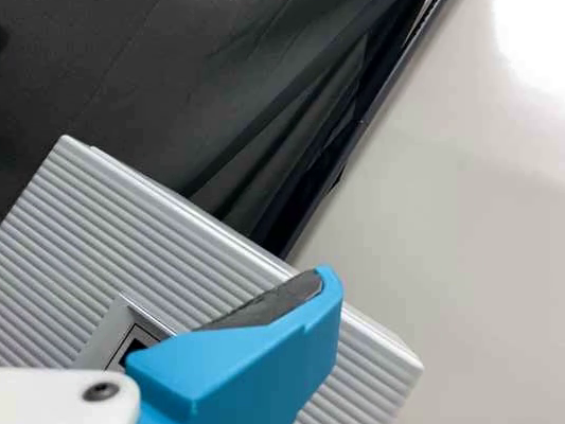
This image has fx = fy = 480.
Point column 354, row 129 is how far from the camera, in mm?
1132 mm
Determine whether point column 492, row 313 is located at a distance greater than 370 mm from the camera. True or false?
true
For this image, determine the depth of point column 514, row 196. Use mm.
923 mm
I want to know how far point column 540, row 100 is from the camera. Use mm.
974 mm
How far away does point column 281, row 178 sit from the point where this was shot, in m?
1.186 m
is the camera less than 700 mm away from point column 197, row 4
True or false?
false
